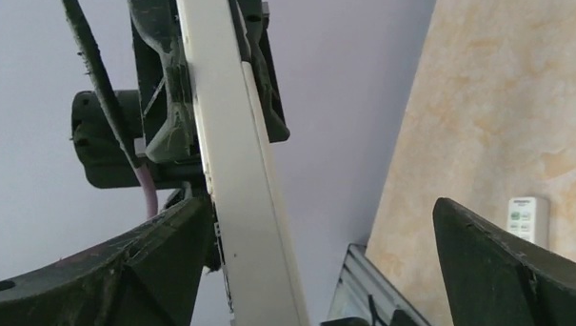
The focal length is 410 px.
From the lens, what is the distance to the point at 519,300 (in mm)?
80

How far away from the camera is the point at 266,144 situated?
0.14 metres

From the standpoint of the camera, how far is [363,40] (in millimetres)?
709

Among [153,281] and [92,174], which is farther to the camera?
[92,174]

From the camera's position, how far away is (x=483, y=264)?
9.8 cm

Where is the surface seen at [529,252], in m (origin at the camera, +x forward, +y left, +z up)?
(0.090, -0.056, -0.021)

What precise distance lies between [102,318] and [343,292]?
28.97 inches

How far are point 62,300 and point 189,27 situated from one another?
113 mm

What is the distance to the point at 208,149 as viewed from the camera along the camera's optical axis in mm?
139

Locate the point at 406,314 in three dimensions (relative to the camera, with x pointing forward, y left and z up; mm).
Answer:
(570, -167, -212)

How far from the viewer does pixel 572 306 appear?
6.2 cm

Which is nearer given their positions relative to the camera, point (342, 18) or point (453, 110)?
point (453, 110)

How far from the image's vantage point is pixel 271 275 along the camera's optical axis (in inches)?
4.93

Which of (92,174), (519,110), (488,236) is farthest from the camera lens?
(519,110)

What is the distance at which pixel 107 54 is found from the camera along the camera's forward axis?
63.4 centimetres

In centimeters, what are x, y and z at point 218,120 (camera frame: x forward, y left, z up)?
(14.3, 2.3, 1.5)

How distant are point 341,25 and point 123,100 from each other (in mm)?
488

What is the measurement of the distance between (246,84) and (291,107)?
56.5cm

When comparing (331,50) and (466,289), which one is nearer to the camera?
(466,289)

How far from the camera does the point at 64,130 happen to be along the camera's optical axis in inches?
25.43

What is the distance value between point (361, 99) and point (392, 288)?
326 millimetres

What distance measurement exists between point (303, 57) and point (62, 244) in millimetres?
484

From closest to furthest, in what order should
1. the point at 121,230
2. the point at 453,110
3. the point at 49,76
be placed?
the point at 453,110
the point at 49,76
the point at 121,230
